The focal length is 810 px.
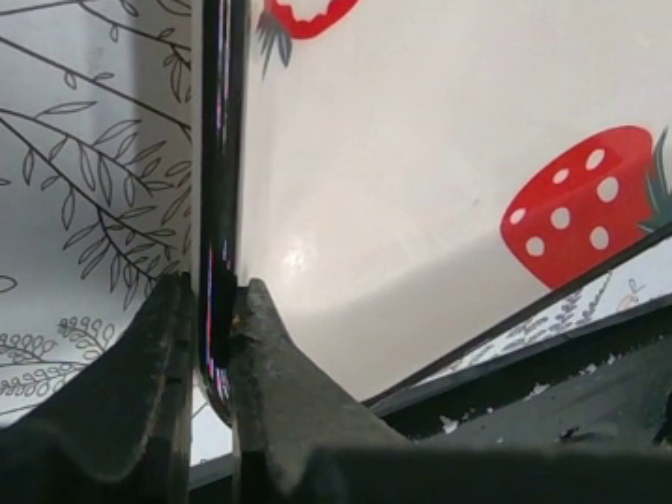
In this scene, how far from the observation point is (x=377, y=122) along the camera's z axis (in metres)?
0.162

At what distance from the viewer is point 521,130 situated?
0.200 metres

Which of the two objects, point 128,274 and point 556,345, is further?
point 556,345

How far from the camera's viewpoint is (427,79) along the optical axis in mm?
165

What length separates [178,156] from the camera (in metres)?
0.133

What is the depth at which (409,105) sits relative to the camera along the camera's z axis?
0.166 m

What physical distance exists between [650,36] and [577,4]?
4.0cm

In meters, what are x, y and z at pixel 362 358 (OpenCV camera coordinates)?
(0.006, 0.026, 0.206)

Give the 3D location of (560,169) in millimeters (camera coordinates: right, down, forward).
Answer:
(59, -22, 223)

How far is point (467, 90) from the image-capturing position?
0.580 ft

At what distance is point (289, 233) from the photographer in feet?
0.533

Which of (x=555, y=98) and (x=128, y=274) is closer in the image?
(x=128, y=274)

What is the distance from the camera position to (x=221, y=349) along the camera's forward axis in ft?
0.456

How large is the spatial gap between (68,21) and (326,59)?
0.051 metres

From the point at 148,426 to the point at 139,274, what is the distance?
0.227 ft

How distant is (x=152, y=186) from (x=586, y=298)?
199 millimetres

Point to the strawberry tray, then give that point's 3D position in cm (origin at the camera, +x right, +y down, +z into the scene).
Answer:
(545,8), at (4.5, -5.3, 17.9)
